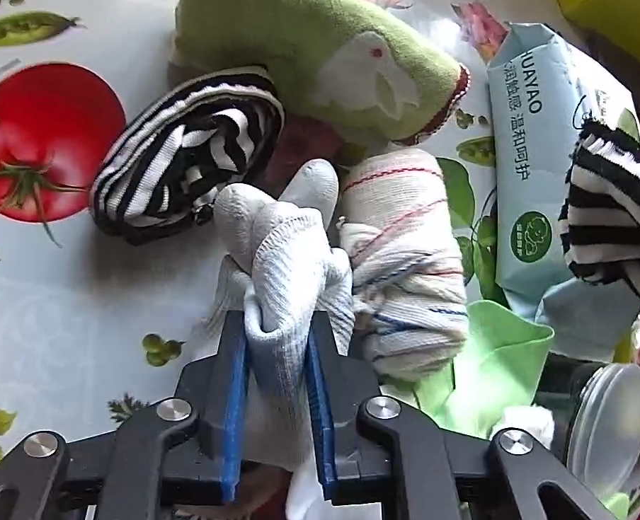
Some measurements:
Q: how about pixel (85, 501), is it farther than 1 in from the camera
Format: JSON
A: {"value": true}
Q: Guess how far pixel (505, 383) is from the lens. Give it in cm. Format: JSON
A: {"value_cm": 17.6}
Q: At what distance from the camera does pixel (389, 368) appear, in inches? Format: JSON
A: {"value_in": 5.7}
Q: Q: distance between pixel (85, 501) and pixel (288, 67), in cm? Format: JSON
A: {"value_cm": 14.6}
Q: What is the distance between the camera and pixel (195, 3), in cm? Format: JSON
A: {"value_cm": 12.3}
